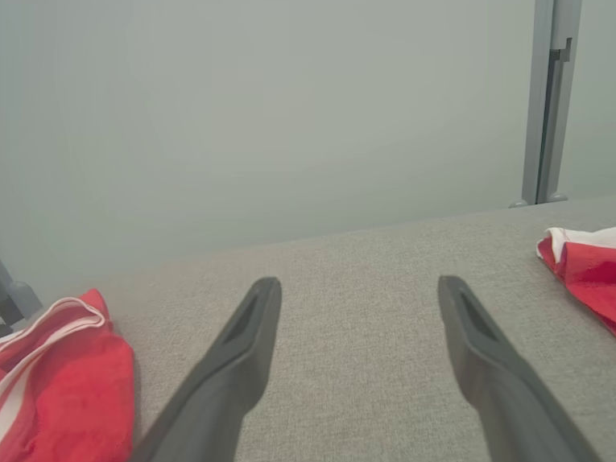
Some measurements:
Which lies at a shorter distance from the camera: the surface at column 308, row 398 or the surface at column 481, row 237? The surface at column 308, row 398
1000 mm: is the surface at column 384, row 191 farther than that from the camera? No
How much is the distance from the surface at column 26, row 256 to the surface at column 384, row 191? 632 mm
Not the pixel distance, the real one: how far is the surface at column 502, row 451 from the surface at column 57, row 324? 274 mm
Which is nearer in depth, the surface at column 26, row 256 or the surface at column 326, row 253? The surface at column 326, row 253
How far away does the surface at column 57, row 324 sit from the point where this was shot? 261 mm
